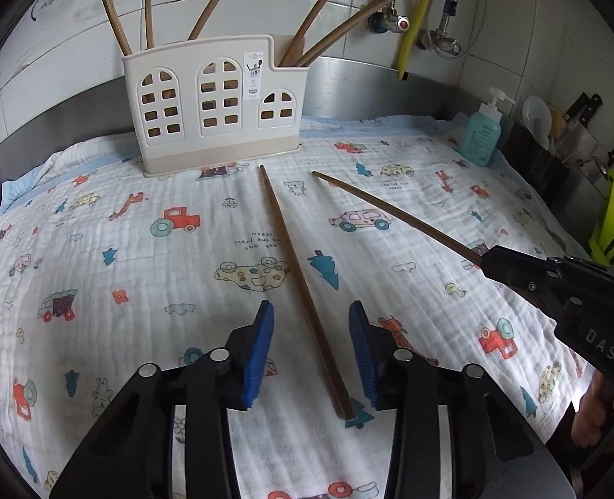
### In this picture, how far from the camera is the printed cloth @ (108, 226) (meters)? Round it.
0.17

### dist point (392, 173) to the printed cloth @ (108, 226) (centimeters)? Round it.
31

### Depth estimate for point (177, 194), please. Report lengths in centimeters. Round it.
21

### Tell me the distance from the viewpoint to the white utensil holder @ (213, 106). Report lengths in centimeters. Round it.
20

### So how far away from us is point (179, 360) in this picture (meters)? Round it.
0.12

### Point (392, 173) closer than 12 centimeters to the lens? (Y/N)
N

